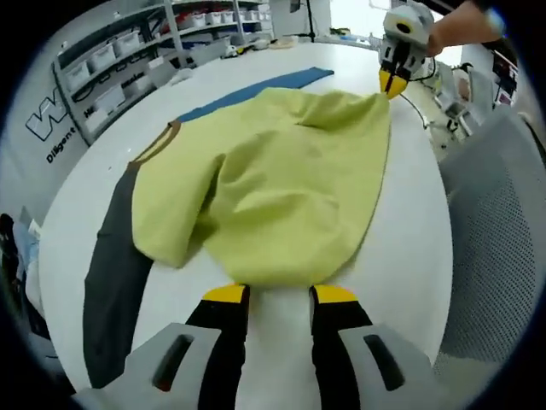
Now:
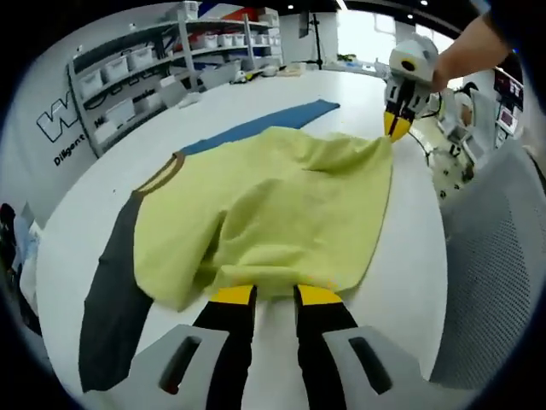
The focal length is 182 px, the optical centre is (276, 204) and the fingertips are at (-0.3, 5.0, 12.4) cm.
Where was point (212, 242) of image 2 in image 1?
[210, 190]
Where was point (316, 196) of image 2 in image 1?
[313, 147]
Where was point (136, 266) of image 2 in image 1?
[135, 230]
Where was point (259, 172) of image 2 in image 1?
[256, 127]
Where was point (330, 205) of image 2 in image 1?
[327, 158]
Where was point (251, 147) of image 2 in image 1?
[247, 108]
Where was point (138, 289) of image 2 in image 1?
[138, 253]
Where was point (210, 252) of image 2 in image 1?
[207, 202]
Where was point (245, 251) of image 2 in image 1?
[243, 196]
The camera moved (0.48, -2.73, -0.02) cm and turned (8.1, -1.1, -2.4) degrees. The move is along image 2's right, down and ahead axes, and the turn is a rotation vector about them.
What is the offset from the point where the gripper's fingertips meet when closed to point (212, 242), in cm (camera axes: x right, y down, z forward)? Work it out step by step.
Match in image 1: (210, 190)
Lens distortion: too large to triangulate
Estimated depth ≈ 16.1 cm
Right of the camera ≈ -6.0 cm
Down from the camera ≈ 3.6 cm
Offset = (right, down, depth) − fingertips = (-6.0, 3.6, 16.1) − (-0.3, 5.0, 12.4) = (-5.7, -1.4, 3.7) cm
Between the fingers? no
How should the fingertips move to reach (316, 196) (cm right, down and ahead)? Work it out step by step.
Match in image 1: (313, 147)
Lens distortion: too large to triangulate
Estimated depth ≈ 20.5 cm
Right of the camera = (x − centre x) × depth / focal length = (316 − 276) × 20.5 / 182 = 4.5 cm
Down from the camera = (y − centre y) × depth / focal length = (196 − 204) × 20.5 / 182 = -0.9 cm
Offset = (right, down, depth) − fingertips = (4.5, -0.9, 20.5) − (-0.3, 5.0, 12.4) = (4.8, -5.9, 8.1) cm
Between the fingers? no
